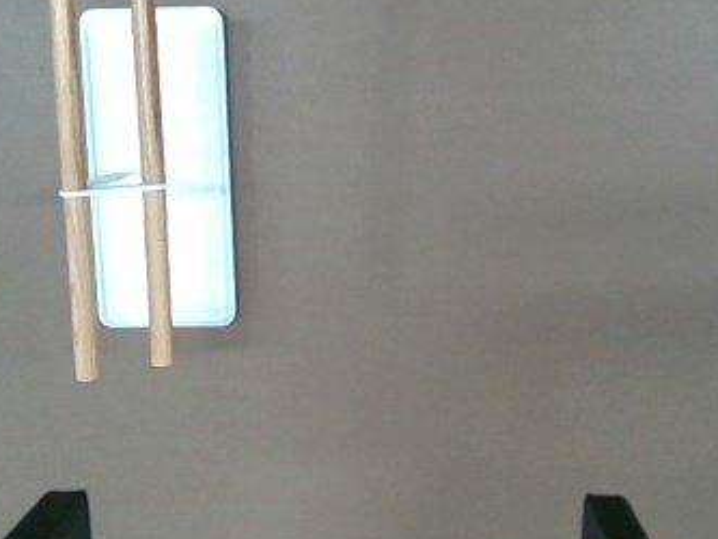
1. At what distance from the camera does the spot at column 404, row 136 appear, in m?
0.626 m
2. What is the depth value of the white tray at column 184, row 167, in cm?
62.5 cm
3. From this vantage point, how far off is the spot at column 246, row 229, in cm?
64.4 cm
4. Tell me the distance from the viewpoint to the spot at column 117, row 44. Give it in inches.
24.3 in
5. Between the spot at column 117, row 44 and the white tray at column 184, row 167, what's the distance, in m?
0.103 m
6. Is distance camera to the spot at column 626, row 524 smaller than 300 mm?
Yes
